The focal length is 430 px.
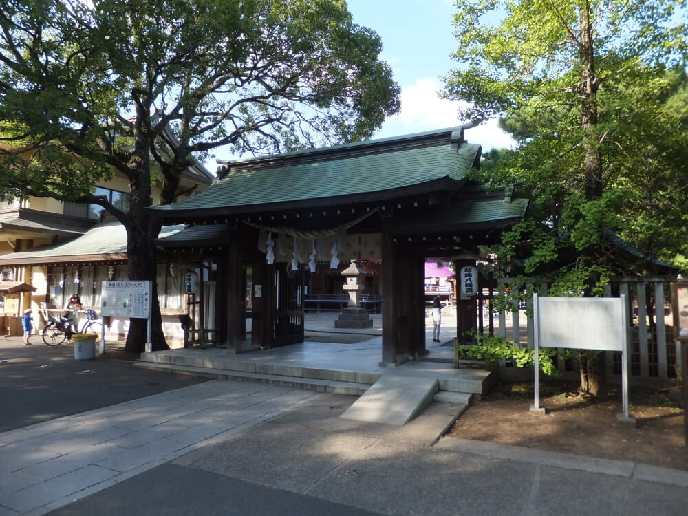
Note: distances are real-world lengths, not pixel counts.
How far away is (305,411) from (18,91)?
8674 millimetres

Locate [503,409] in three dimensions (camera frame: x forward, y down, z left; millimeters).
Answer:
(6832, 2394, -2514)

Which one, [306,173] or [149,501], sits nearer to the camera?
[149,501]

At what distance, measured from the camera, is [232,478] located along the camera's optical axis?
177 inches

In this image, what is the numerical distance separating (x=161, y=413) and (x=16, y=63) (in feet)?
28.5

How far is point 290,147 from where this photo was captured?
1641 centimetres

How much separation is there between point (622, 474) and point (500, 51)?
6.66m

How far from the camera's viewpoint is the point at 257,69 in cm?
1309

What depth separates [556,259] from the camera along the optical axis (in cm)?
732

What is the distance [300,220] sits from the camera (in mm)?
10422

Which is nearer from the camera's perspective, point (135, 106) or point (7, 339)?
point (135, 106)

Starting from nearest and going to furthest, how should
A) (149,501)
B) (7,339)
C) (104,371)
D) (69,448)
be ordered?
(149,501), (69,448), (104,371), (7,339)

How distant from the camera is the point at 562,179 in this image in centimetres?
817

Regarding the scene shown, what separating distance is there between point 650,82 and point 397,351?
644 cm

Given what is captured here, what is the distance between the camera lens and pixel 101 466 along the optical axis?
15.8 ft

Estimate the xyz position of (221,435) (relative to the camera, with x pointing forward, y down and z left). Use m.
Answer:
(5.86, 2.41, 1.66)

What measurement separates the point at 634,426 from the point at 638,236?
3295mm

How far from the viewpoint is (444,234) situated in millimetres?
8523

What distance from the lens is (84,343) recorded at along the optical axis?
11609 millimetres

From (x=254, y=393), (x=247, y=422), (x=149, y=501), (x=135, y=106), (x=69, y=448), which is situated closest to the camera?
(x=149, y=501)

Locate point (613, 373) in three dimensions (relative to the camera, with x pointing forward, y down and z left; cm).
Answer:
(810, 216, -504)

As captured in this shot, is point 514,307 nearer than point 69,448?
No

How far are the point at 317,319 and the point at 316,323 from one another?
10.9 ft
